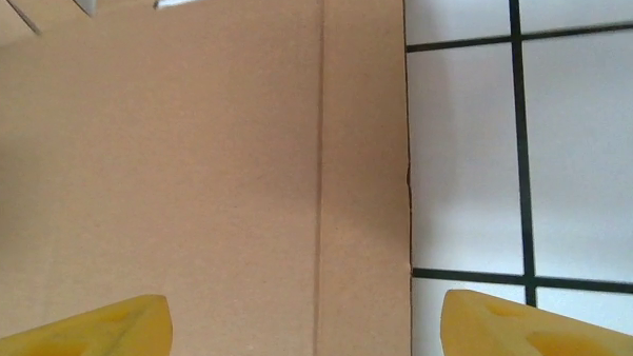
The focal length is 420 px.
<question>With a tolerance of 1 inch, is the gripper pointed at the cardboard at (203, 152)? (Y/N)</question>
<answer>N</answer>
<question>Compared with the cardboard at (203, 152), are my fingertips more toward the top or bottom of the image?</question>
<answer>bottom</answer>
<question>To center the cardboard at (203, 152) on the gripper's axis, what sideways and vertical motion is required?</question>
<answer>left 2.0 inches, down 0.8 inches</answer>
